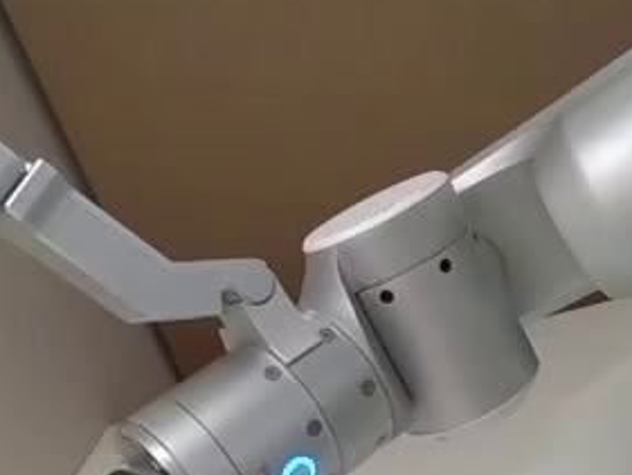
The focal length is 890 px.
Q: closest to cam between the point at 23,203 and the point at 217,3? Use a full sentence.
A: For the point at 23,203 versus the point at 217,3, closer to the camera is the point at 23,203.
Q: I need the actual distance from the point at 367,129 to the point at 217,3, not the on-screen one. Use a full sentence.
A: Going straight from the point at 367,129 to the point at 217,3 covers 16.5 cm.
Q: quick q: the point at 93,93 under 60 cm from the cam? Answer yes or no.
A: No.
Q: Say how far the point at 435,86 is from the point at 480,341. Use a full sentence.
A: A straight line from the point at 435,86 to the point at 480,341 would be 45.6 cm long.
